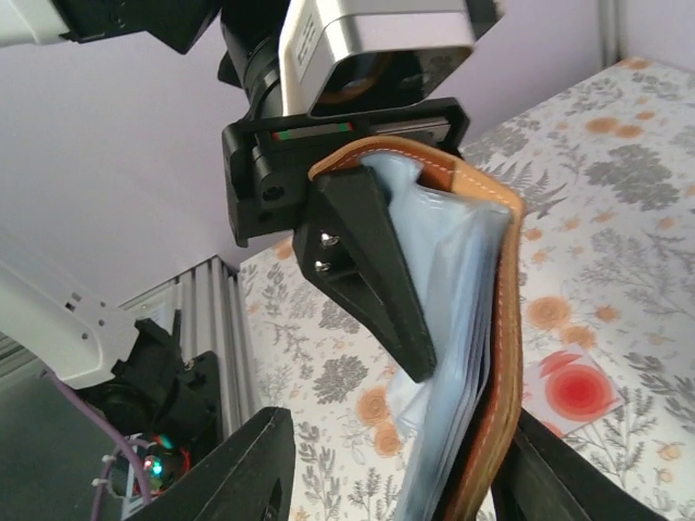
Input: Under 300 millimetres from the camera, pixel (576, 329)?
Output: no
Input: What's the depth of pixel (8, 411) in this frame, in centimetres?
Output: 70.9 centimetres
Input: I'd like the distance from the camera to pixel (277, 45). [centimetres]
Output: 20.8 centimetres
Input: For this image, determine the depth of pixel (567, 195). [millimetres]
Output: 549 millimetres
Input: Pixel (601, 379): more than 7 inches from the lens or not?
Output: yes
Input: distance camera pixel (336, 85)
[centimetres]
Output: 14.1 centimetres
